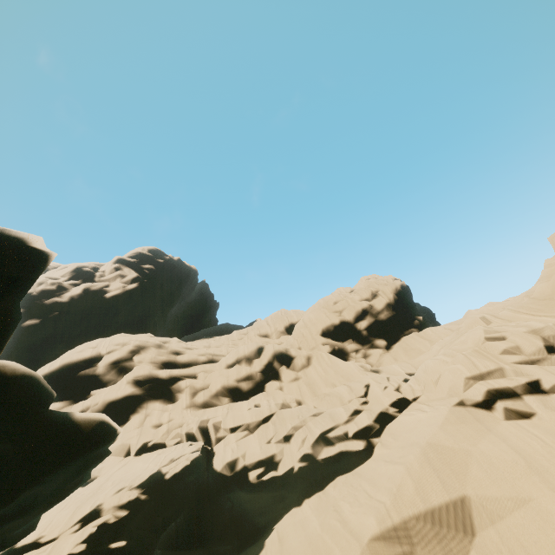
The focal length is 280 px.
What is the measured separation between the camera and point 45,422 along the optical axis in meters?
5.66

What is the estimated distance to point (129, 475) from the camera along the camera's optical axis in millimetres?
15445

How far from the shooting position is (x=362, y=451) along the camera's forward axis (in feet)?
46.7

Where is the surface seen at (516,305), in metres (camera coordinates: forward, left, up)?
(19.09, -16.44, -1.94)

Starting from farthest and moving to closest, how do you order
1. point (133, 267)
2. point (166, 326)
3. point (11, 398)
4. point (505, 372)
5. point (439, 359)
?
point (166, 326) → point (133, 267) → point (439, 359) → point (505, 372) → point (11, 398)

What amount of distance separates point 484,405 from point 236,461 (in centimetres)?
1317

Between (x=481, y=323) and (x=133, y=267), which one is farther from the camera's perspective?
(x=133, y=267)

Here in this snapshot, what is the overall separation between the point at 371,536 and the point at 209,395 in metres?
16.8

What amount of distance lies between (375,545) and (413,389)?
27.2 feet

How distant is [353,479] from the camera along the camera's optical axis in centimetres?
1307

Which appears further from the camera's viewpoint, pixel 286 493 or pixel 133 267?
pixel 133 267

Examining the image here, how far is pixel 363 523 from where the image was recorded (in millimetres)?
10023

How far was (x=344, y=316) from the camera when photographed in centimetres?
2978

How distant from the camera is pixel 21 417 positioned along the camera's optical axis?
5.46 meters

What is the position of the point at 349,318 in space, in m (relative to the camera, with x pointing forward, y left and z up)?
(29.42, -7.59, -4.37)

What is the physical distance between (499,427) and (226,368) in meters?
20.9

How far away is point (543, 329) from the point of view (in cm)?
1420

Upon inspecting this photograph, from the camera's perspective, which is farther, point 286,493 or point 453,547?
point 286,493

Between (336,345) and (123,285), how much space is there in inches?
1508

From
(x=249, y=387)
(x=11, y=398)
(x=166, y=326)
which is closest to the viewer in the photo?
(x=11, y=398)

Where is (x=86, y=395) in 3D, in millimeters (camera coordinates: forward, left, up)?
(25547, 17603, -10897)

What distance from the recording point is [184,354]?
2933cm

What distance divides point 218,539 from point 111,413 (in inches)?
530
